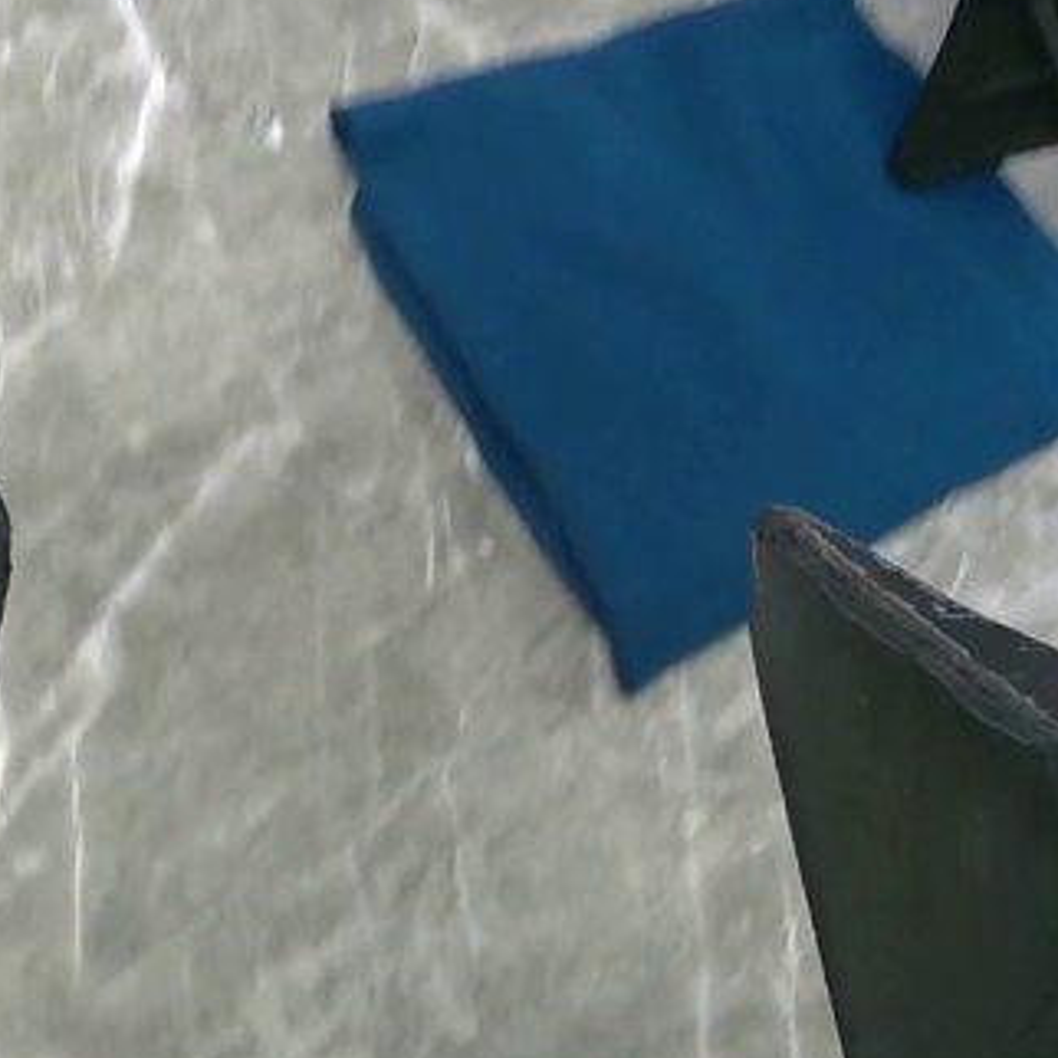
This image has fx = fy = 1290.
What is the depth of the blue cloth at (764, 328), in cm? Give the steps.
Physical size ≈ 20.5 cm
Endpoints: (597, 48), (885, 530)
Apparent size = √((885 - 597)² + (530 - 48)²) = 561 px
Distance = focal length · physical size / apparent size = 1290 · 20.5 / 561 = 47.1 cm
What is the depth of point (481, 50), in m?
0.485
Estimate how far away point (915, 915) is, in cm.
9.9
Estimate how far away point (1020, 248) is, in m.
0.503
